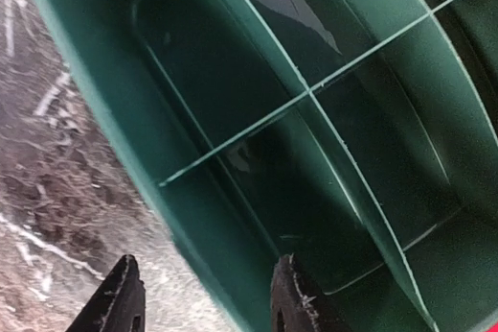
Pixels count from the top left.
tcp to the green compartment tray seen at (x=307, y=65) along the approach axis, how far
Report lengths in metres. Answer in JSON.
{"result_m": 0.118}
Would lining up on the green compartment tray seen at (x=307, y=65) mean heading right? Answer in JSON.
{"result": true}
